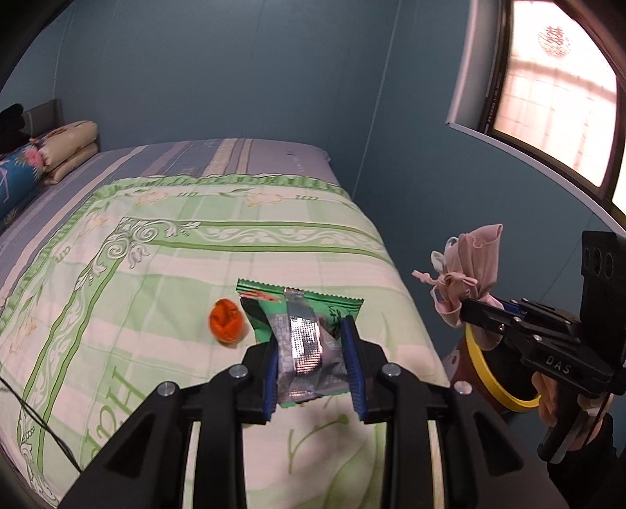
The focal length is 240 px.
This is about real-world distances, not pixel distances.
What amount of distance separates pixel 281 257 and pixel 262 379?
393 millimetres

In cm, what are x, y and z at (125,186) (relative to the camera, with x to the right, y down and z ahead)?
(-67.8, -28.6, 63.3)

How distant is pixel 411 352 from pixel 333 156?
151.3 cm

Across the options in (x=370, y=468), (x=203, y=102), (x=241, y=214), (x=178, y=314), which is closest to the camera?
(x=370, y=468)

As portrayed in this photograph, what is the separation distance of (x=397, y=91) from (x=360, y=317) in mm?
1336

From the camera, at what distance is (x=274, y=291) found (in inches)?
5.02

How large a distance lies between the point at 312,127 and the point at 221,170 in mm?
815

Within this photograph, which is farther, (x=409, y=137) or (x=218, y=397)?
(x=409, y=137)

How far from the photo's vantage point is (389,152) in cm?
121.4

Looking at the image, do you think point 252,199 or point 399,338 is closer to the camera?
point 399,338

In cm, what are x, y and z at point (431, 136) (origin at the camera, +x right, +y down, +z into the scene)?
(50.6, -55.6, 83.4)

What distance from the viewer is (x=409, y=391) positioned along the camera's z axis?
0.216 ft

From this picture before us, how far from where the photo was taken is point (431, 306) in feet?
2.829

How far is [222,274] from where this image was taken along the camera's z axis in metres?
0.415

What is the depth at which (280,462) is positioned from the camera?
0.197 metres

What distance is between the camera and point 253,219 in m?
0.542

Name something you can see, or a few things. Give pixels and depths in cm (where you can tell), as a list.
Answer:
- green quilt (156,282): 36.8 cm
- black cable (35,414)
- window (555,90)
- orange peel (226,318): 32.2 cm
- bin (497,376)

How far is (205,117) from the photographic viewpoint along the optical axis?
124.3cm
